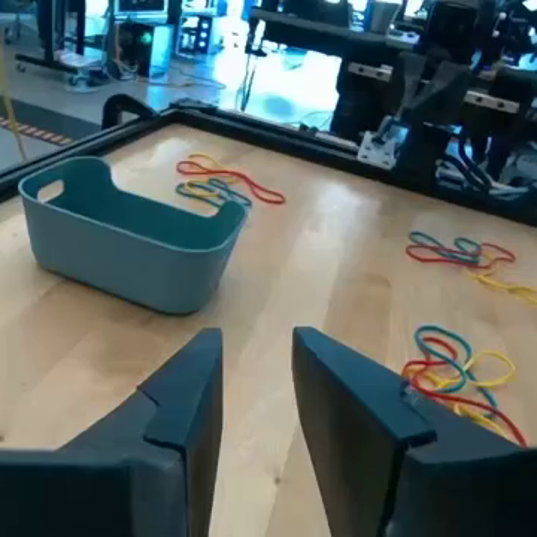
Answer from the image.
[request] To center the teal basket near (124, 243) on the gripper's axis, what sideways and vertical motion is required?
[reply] Left: 0.067 metres / down: 0.032 metres
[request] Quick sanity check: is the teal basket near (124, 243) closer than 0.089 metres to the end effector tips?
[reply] No
